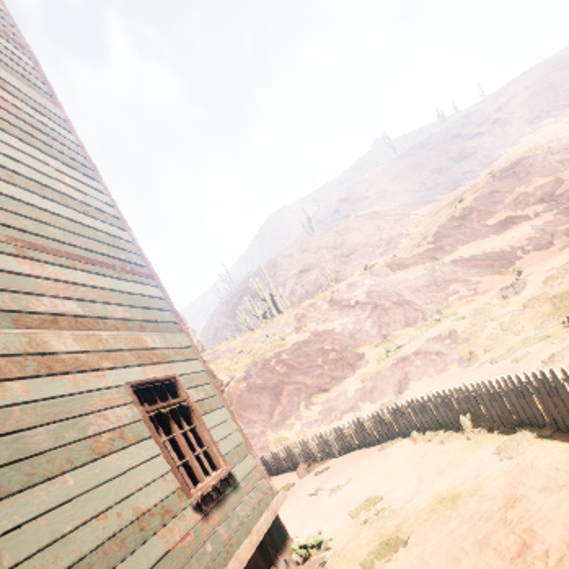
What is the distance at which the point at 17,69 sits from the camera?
28.5 feet

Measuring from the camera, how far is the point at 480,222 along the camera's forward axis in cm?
4333

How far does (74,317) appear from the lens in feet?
19.5

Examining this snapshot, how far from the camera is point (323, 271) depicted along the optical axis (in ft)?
206

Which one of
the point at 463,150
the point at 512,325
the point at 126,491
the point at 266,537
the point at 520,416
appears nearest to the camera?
the point at 126,491

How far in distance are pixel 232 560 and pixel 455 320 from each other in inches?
752

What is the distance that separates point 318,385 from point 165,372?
2002 cm

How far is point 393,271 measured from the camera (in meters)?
37.2

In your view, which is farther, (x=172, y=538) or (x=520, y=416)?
(x=520, y=416)

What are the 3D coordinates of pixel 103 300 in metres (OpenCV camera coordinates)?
(-2.12, 0.26, 6.74)

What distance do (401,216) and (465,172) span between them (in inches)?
632

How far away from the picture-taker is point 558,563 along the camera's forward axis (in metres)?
3.87

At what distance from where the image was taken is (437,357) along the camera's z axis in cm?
2106

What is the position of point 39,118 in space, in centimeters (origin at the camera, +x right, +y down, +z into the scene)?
(-330, -219, 838)

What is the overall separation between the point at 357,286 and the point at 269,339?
7.03m

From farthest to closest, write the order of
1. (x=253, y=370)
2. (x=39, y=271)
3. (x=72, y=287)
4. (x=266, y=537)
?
(x=253, y=370)
(x=266, y=537)
(x=72, y=287)
(x=39, y=271)

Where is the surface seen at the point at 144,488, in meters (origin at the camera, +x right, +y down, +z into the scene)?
(-1.36, 2.03, 5.13)

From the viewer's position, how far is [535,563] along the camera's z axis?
13.1 ft

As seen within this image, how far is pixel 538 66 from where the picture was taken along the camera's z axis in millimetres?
80089

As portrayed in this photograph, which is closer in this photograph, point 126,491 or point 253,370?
point 126,491

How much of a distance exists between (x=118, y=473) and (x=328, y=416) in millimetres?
19173

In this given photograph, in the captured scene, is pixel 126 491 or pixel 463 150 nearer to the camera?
pixel 126 491

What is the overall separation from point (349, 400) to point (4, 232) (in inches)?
767
